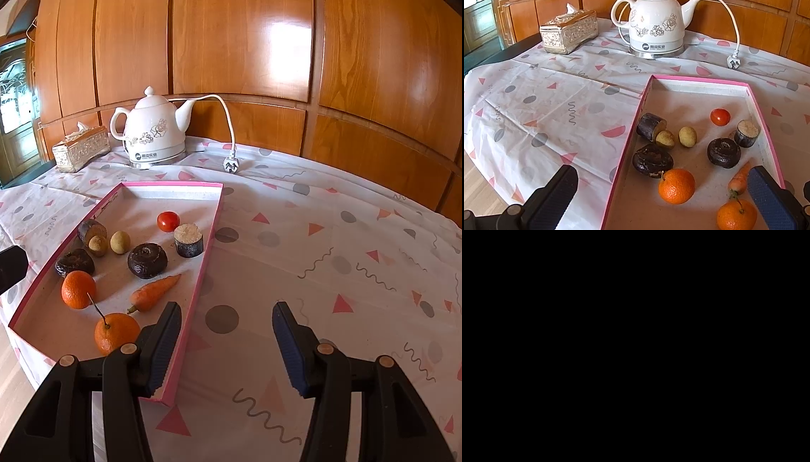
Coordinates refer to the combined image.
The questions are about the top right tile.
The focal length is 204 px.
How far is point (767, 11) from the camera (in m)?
0.467
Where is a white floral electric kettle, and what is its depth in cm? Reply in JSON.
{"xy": [656, 22], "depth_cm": 45.6}
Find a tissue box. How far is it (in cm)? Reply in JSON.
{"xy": [568, 35], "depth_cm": 53.6}
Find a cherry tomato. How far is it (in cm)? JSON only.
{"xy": [720, 116], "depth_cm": 29.9}
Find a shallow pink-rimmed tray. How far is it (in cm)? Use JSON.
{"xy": [627, 148], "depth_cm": 24.7}
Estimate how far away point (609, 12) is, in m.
0.697
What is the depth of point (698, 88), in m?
0.379
